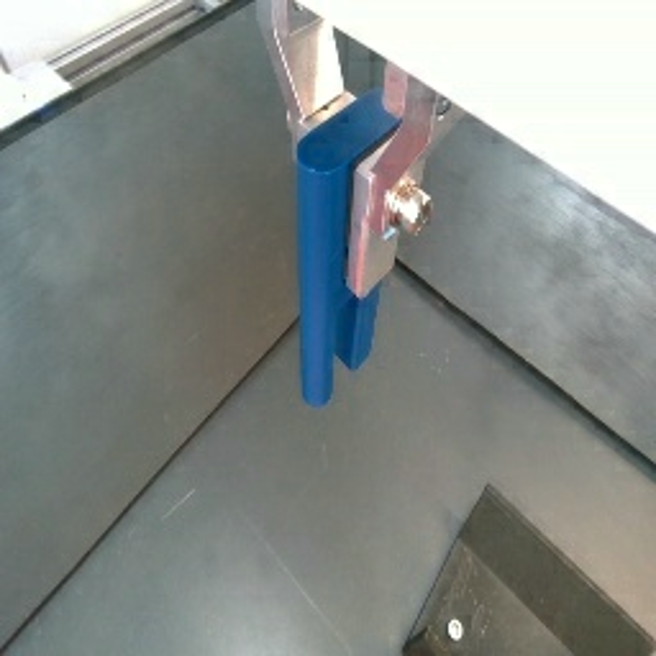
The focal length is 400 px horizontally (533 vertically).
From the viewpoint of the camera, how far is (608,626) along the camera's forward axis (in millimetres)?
264

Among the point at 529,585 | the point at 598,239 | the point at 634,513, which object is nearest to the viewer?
the point at 529,585

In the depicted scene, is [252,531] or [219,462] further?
[219,462]

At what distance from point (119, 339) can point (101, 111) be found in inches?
5.12

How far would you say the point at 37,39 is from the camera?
26.01 inches

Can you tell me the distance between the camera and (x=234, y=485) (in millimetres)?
335

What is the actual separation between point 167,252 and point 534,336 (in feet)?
1.093

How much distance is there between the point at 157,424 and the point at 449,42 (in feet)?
1.038

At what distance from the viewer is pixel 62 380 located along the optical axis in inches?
11.46

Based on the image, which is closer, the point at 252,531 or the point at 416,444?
the point at 252,531

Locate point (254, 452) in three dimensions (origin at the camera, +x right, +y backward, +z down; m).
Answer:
(-0.057, -0.348, 0.079)

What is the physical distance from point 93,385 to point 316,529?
19.1 cm

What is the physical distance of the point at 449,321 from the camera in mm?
411

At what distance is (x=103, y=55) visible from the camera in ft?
2.307

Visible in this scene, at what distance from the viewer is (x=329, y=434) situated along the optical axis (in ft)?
1.168

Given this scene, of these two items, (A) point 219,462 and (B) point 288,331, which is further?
(B) point 288,331

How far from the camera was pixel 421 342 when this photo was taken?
1.313 ft

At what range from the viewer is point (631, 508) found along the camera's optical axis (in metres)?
0.328

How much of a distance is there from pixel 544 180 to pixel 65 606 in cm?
47.9

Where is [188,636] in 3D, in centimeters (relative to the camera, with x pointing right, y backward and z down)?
(-9.5, -28.6, 16.5)

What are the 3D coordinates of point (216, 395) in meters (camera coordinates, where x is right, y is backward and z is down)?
(-0.093, -0.358, 0.044)

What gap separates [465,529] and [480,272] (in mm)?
186

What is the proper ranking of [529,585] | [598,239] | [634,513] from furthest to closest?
[598,239], [634,513], [529,585]
